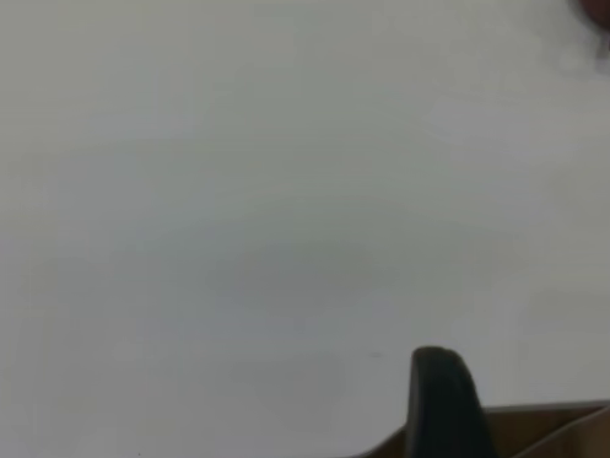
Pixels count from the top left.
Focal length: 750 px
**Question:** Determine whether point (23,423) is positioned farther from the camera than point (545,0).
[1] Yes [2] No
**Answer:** 2

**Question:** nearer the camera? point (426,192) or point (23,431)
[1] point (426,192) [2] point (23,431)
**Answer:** 2

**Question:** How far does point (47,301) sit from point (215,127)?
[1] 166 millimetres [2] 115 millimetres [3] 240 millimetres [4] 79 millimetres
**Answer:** 1

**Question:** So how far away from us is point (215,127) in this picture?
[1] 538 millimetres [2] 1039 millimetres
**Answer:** 1

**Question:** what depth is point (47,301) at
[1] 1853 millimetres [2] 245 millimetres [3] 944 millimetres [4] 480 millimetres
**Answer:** 4

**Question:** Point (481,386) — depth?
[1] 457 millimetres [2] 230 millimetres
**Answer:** 1

